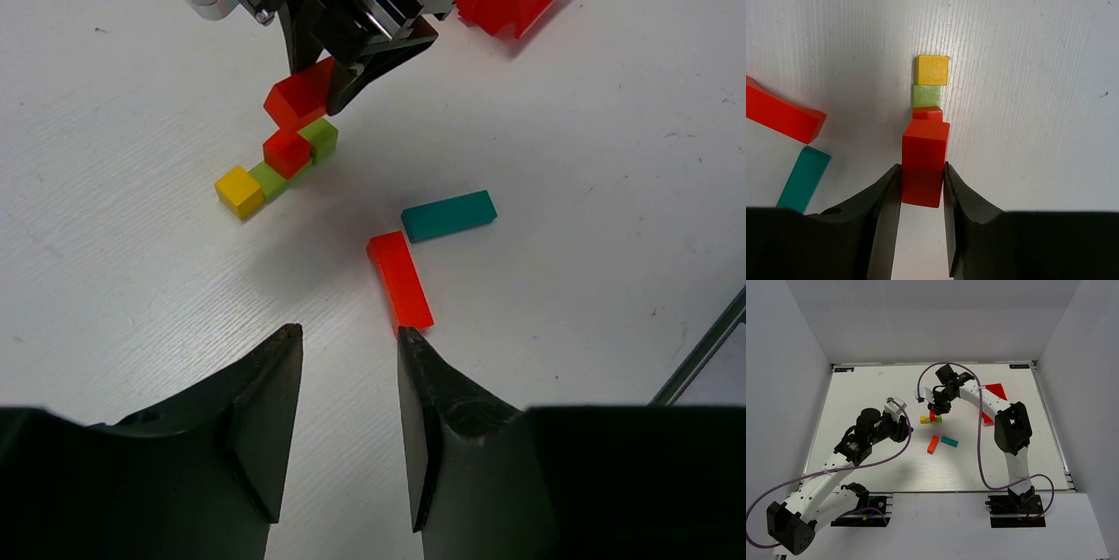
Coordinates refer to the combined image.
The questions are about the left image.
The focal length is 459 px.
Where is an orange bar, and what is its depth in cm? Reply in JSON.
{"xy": [399, 280], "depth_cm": 33.5}
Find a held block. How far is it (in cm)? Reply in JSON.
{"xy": [300, 96], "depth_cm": 27.2}
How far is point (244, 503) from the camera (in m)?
0.084
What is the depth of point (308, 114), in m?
0.275
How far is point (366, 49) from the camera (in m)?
0.182
